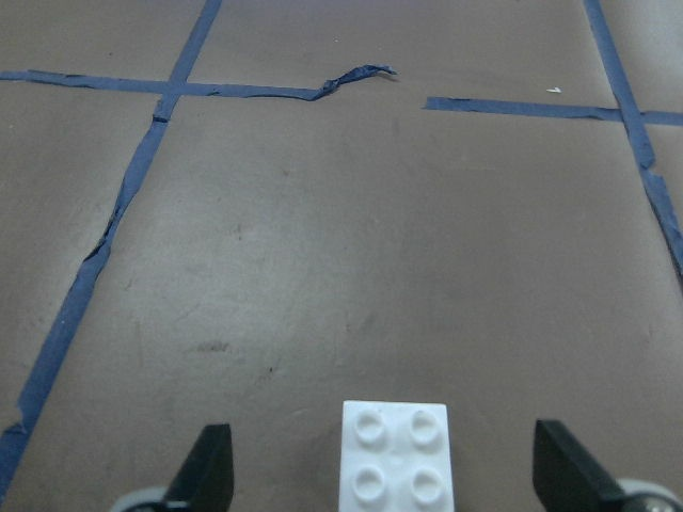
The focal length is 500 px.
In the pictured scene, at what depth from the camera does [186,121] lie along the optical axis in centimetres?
25.5

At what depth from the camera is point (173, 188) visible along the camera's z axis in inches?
9.02

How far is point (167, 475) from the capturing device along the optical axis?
0.16 metres

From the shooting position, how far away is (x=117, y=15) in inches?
12.26

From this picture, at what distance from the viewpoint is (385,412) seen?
5.88 inches

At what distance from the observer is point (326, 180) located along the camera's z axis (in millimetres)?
231

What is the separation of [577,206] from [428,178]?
0.219 ft

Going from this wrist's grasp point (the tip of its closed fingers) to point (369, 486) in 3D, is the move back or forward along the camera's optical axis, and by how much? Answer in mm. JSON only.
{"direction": "back", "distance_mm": 23}

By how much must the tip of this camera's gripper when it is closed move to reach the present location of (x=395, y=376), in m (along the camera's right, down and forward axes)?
(0.007, -0.015, 0.017)

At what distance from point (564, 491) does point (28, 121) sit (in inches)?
11.29

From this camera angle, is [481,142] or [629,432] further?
[481,142]

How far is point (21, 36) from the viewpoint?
300mm

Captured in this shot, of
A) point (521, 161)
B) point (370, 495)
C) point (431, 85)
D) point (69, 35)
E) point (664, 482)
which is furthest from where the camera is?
point (69, 35)

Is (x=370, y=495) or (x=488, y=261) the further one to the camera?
(x=488, y=261)

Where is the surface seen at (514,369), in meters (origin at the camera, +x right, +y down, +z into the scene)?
(0.061, 0.041, 0.178)

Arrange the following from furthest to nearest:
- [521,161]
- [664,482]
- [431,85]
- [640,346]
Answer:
[431,85]
[521,161]
[640,346]
[664,482]

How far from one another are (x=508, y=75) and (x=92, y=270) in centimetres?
23.1

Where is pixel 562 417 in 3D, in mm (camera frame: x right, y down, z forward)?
(74, 55, 168)

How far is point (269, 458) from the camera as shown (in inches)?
6.38

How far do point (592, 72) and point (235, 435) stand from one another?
26.1 cm

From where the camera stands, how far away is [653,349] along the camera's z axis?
0.596 feet

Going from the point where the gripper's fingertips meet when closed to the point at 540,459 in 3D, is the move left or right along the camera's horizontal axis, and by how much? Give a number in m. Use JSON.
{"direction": "right", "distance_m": 0.044}

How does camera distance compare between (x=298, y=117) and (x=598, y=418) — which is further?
(x=298, y=117)

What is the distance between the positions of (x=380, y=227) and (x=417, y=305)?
0.04 meters

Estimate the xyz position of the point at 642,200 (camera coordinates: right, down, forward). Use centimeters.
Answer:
(13.4, -2.5, 22.2)

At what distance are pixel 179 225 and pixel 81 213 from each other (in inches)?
1.81

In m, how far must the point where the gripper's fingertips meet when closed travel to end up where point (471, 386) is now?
0.04
